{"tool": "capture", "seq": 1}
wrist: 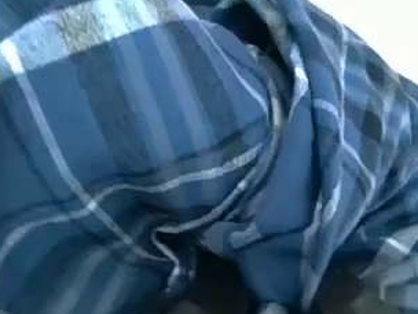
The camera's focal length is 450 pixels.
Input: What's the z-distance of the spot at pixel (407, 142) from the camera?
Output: 9.9 cm
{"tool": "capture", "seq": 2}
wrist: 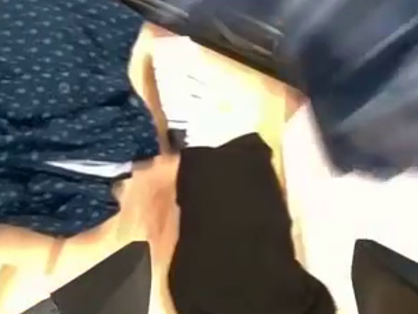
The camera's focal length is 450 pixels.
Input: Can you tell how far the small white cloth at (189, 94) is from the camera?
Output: 54.7 cm
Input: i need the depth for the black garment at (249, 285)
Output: 39.6 cm
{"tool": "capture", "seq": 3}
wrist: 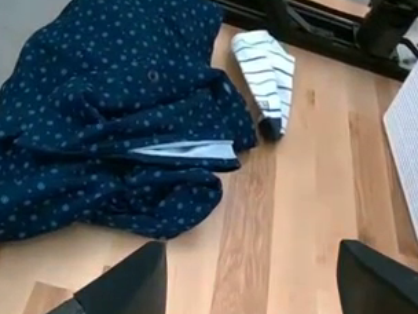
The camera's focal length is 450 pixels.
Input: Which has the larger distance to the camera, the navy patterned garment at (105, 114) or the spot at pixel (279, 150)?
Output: the spot at pixel (279, 150)
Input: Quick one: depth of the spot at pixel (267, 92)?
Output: 48.6 cm
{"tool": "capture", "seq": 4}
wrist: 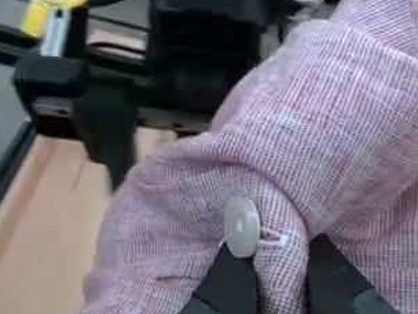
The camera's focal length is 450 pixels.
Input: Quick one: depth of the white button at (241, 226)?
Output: 9.1 cm
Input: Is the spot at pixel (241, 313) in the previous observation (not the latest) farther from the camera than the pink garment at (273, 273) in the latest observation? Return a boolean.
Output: true
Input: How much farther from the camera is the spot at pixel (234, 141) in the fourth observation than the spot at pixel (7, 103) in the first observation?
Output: 2.5 cm
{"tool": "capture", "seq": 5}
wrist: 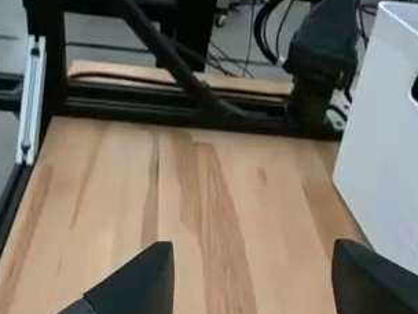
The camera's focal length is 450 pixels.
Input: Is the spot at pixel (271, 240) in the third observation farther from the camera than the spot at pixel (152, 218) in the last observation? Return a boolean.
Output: false
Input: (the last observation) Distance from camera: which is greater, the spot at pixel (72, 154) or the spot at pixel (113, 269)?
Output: the spot at pixel (72, 154)
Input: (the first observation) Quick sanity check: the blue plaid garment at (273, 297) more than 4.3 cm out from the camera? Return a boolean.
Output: true
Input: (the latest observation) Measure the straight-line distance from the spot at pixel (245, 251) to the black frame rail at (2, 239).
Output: 24.0 cm
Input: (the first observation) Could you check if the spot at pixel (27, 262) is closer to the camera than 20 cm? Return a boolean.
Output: true
